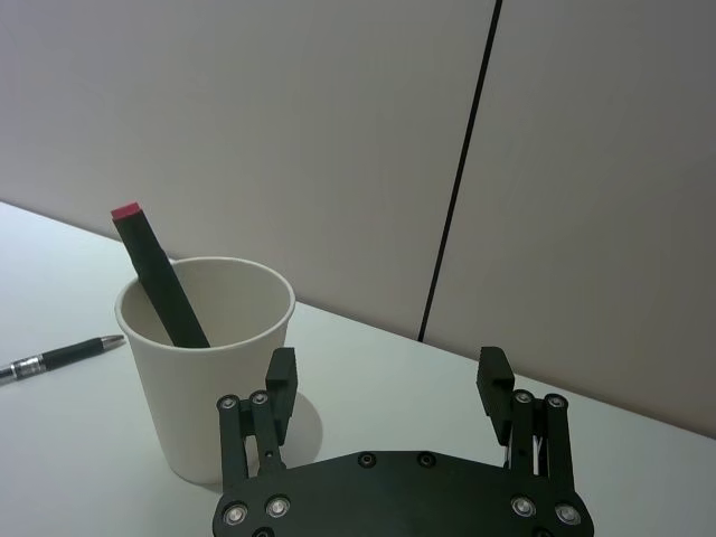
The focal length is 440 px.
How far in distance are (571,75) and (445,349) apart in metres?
0.242

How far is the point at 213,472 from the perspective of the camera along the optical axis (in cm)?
25.5

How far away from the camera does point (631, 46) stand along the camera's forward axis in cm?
26.1

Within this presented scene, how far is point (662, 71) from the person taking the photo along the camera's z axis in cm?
26.1

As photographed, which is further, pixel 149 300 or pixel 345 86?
pixel 345 86

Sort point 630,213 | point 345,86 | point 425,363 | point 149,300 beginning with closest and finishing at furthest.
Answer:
1. point 149,300
2. point 630,213
3. point 345,86
4. point 425,363

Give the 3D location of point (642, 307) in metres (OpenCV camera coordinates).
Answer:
(0.210, 0.029, 0.323)

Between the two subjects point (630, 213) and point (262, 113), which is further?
point (262, 113)

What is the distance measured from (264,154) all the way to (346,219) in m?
0.092

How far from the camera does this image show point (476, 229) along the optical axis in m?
0.346

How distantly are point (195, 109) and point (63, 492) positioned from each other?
30.7 centimetres

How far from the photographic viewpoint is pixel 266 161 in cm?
38.8

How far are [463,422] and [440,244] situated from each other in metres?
0.140

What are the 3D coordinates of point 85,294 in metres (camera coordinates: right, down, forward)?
(-0.254, 0.024, 0.404)

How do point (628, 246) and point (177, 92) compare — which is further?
point (177, 92)

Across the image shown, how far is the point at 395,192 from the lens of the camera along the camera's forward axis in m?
0.357

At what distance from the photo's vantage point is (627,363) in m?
0.345

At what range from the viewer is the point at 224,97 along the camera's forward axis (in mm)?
376

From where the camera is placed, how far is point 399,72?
31.6cm

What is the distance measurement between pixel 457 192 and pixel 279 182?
0.517 feet

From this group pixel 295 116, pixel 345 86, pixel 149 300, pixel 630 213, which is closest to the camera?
pixel 149 300

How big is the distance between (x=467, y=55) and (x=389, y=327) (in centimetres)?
23.8

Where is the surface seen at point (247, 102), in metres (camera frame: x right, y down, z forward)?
(-0.095, -0.140, 0.370)
